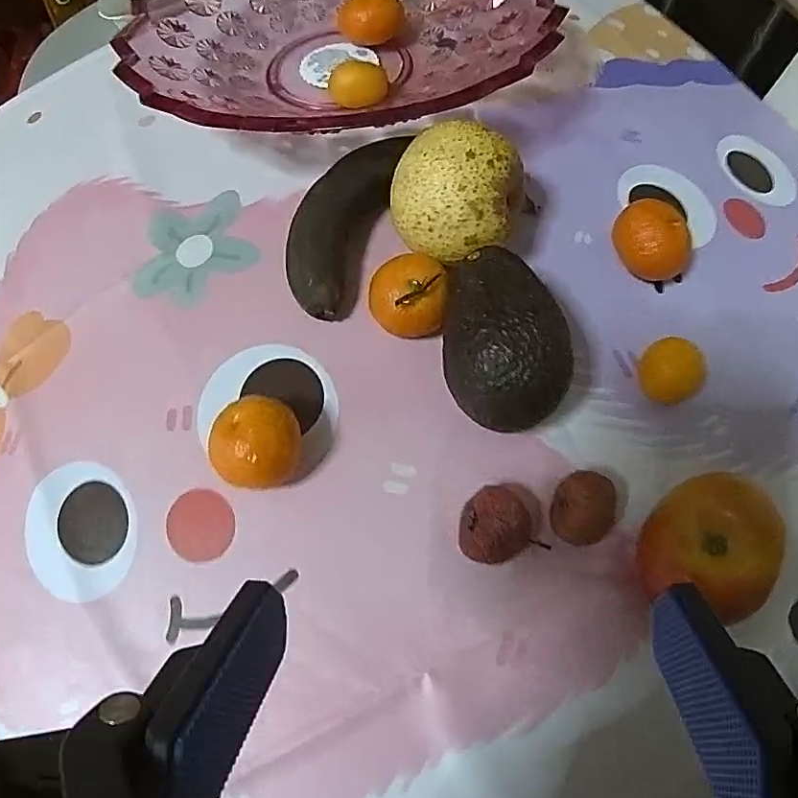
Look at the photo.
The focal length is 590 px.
Input: Which way in the image should the dark banana at (327, 240) be dragged so it ends up nearer the apple at (711, 547), right or left?
Output: Right.
Input: If the yellow pear at (458, 189) tows the dark banana at (327, 240) behind it, which way is the pair heading in the image, right or left?
Output: Right.
Input: For the slowest grab of the apple at (711, 547), should the gripper parked at the right or left edge of the picture be used?
Output: Left.
